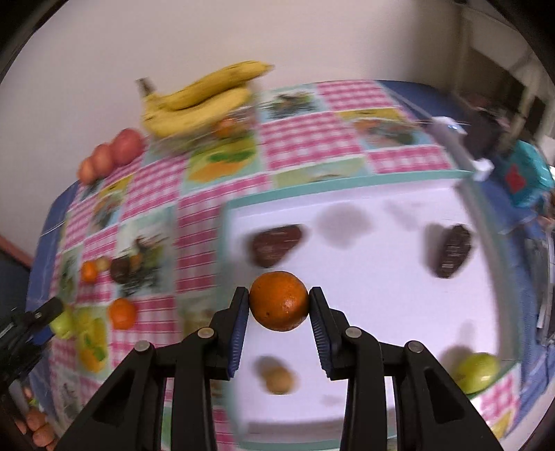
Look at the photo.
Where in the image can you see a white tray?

x=382, y=295

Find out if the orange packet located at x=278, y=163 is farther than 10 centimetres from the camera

I don't see any orange packet in this image.

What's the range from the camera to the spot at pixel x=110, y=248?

Approx. 26.1 centimetres

